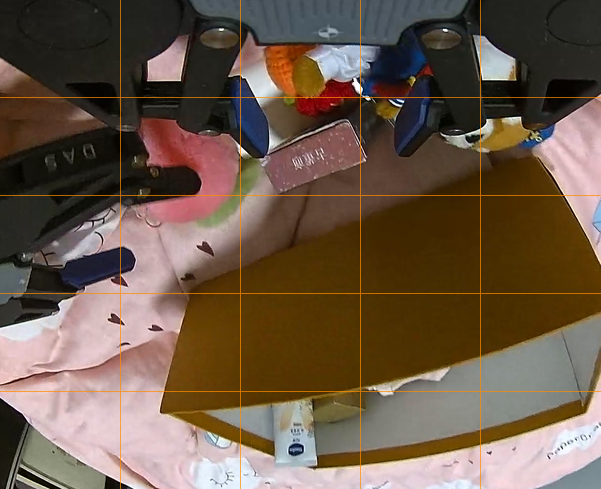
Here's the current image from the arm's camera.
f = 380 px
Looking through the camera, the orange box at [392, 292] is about 0.20 m away.
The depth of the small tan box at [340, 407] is 0.35 m.
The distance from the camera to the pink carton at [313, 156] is 0.19 m.
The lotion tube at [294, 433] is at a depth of 0.33 m.
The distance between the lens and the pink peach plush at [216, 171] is 0.22 m.
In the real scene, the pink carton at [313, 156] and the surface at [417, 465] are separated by 0.52 m, point to point.
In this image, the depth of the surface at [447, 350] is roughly 0.16 m.
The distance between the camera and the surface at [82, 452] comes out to 0.61 m.
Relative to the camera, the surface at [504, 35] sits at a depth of 0.05 m.
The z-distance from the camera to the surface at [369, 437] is 0.35 m.
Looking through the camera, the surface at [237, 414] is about 0.31 m away.
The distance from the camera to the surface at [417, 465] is 0.49 m.
